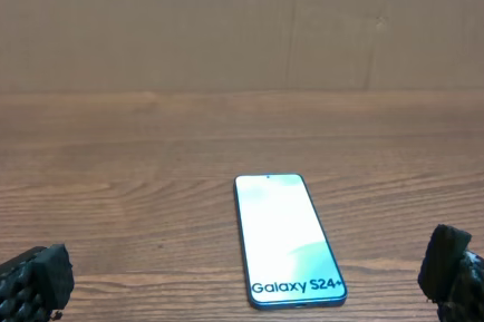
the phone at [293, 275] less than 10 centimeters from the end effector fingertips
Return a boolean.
False
